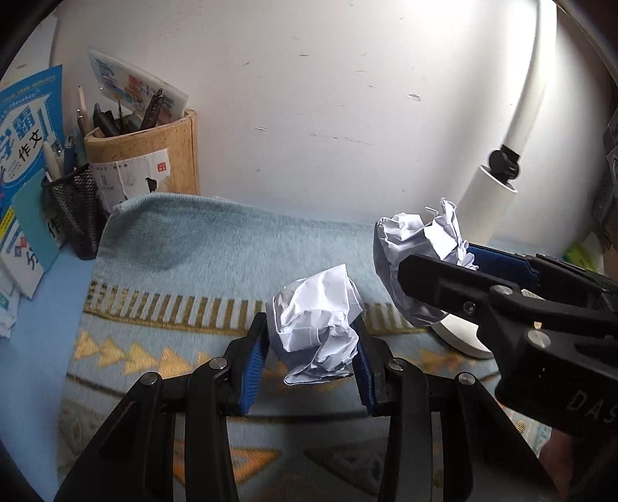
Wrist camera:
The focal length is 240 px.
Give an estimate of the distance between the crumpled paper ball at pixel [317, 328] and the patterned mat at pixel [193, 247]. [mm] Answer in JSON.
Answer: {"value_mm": 142}
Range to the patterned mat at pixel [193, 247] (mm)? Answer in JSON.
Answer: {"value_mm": 184}
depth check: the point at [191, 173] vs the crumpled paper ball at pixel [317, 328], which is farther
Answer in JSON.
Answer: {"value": "point at [191, 173]"}
